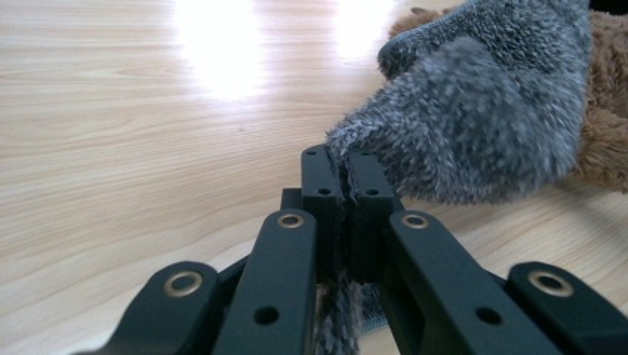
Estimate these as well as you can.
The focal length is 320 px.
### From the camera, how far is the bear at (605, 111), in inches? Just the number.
9.4

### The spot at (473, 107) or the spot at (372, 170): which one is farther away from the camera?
spot at (473, 107)

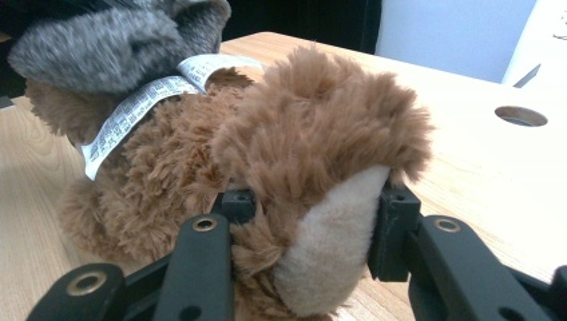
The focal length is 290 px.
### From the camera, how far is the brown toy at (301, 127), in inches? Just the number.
3.2

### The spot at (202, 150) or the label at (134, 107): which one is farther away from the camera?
label at (134, 107)

